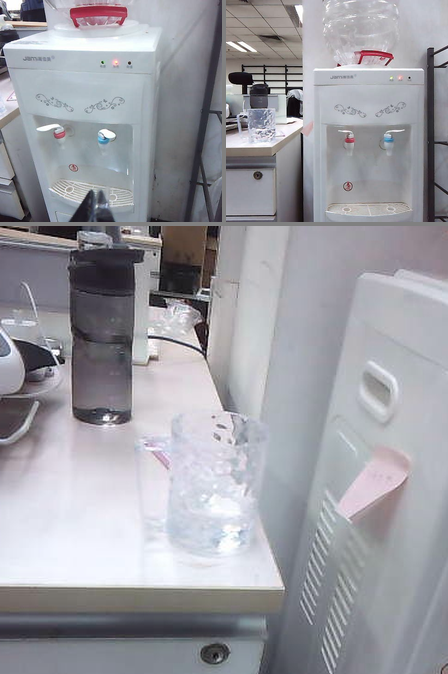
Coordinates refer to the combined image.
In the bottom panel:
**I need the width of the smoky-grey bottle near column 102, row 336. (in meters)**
About 0.067 meters, judging by the image.

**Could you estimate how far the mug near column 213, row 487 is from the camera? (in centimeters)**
Around 42.4 centimeters.

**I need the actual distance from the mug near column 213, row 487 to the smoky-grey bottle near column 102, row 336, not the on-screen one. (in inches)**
11.4 inches

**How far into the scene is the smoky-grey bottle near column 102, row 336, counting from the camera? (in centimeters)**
Somewhere near 61.1 centimeters.

